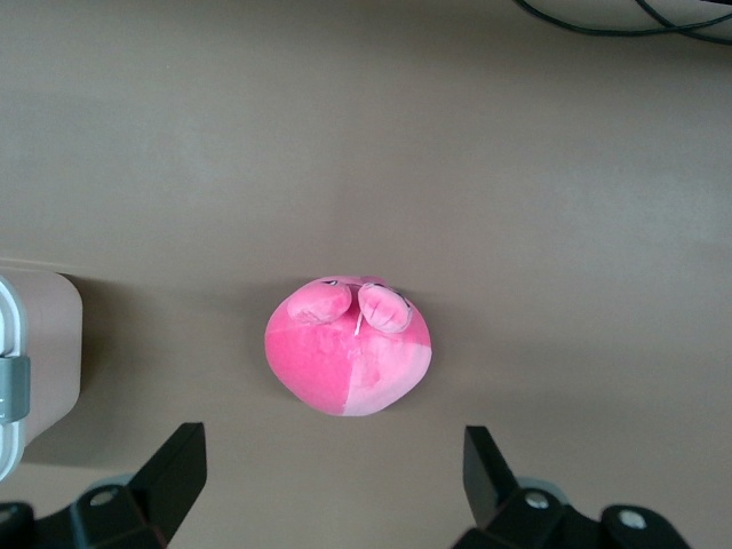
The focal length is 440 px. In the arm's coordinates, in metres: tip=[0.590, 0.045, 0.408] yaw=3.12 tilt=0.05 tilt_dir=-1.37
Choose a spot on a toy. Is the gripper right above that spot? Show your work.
Toy: pixel (347, 342)
Spot straight below the gripper: (358, 317)
Gap right in the picture ≈ -0.011 m
Gap up in the picture ≈ -0.024 m
Picture right, in the arm's axes = (cos(yaw), sin(yaw)) = (cos(3.12), sin(3.12)) = (-1.000, 0.022)
Picture up, in the arm's axes = (-sin(yaw), cos(yaw)) = (-0.022, -1.000)
Move = gap right × picture right + gap up × picture up = -0.011 × (-1.000, 0.022) + (-0.024) × (-0.022, -1.000) = (0.012, 0.024) m
Target = tip + move = (0.590, 0.045) + (0.012, 0.024) = (0.602, 0.069) m
Distance to move = √(0.012² + 0.024²) = 0.027 m
Lined up (within 0.02 m)? 0.027 ≥ 0.02, so no
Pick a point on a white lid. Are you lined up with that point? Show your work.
White lid: pixel (12, 308)
Spot straight below the gripper: (358, 317)
Gap right in the picture ≈ -0.337 m
Gap up in the picture ≈ 0.014 m
Picture right, in the arm's axes = (cos(yaw), sin(yaw)) = (cos(3.12), sin(3.12)) = (-1.000, 0.022)
Picture up, in the arm's axes = (-sin(yaw), cos(yaw)) = (-0.022, -1.000)
Move = gap right × picture right + gap up × picture up = -0.337 × (-1.000, 0.022) + 0.014 × (-0.022, -1.000) = (0.337, -0.021) m
Target = tip + move = (0.590, 0.045) + (0.337, -0.021) = (0.927, 0.024) m
Distance to move = √(0.337² + (-0.021)²) = 0.338 m
Lined up (within 0.02 m)? 0.338 ≥ 0.02, so no
